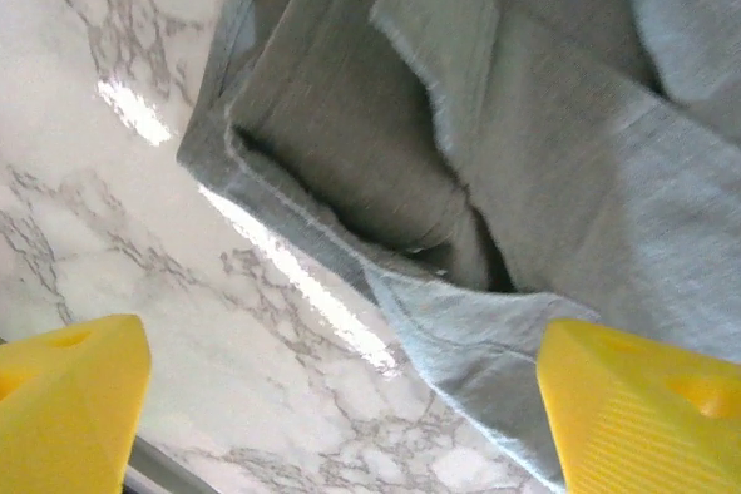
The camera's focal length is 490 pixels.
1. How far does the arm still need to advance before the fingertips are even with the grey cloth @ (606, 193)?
Around 2.5 in
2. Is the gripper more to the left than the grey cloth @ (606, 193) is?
Yes
